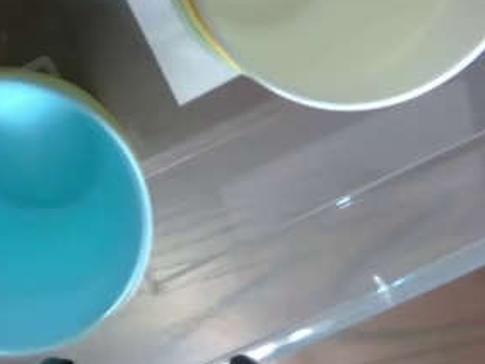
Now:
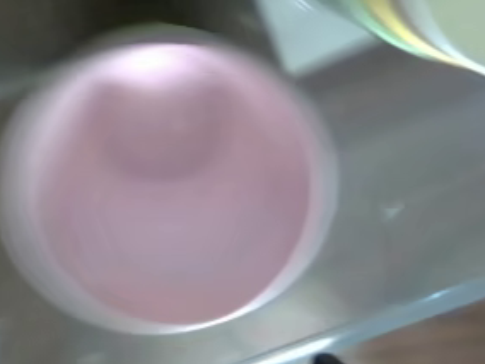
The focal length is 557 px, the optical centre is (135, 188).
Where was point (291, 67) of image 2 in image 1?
[185, 98]
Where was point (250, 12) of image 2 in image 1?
[141, 49]
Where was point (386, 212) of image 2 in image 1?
[295, 237]
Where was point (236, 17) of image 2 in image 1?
[126, 52]
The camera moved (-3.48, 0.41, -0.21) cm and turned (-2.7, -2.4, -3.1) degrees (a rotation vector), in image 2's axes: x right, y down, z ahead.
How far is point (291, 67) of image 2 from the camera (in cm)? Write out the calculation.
Match in image 1: (185, 98)
Lens distortion: small
Corrected for the turn = (185, 98) rotated by (2.7, 2.4, 3.1) degrees = (215, 74)
Shift in x = 215 - 291 = -76 px
Pixels from centre = 215 - 135 = 80 px
Depth = (focal length * move right - pixels from centre * move ahead) / shift = (557 * (-3.48) - 80 * (-0.21)) / (-76) = (-1938.36 - (-16.8)) / (-76) = -1921.56 / (-76) = 25.3 cm
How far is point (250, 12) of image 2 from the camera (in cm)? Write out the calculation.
Match in image 1: (141, 49)
Lens distortion: small
Corrected for the turn = (141, 49) rotated by (2.7, 2.4, 3.1) degrees = (173, 22)
Shift in x = 173 - 250 = -77 px
Pixels from centre = 173 - 135 = 38 px
Depth = (focal length * move right - pixels from centre * move ahead) / shift = (557 * (-3.48) - 38 * (-0.21)) / (-77) = (-1938.36 - (-7.98)) / (-77) = -1930.38 / (-77) = 25.1 cm
